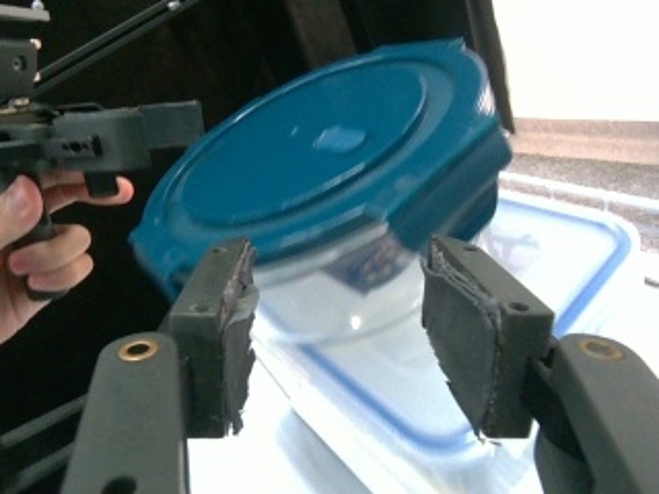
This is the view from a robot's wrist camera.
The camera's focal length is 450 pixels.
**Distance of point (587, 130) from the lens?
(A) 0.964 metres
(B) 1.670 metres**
B

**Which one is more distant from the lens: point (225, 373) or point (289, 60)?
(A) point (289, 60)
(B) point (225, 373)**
A

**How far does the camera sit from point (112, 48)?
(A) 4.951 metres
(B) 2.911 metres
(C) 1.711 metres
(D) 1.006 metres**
D

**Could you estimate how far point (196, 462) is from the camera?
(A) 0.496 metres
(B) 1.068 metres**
A

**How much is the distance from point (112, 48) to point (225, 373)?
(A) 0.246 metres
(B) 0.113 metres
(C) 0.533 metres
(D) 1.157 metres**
D

